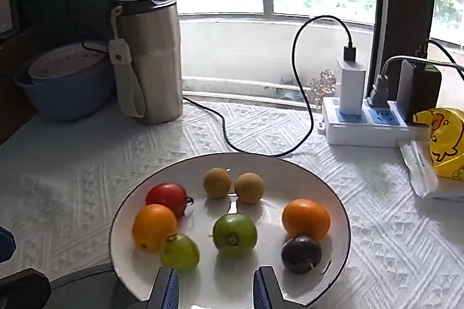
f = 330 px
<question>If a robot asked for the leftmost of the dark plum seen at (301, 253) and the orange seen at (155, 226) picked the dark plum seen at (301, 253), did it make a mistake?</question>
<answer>yes</answer>
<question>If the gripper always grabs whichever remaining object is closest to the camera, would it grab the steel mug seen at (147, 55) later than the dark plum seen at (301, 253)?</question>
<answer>yes</answer>
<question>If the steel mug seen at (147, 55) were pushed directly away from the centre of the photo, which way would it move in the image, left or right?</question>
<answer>left</answer>
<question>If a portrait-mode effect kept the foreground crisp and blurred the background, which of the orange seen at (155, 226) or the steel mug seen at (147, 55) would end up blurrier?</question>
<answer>the steel mug</answer>
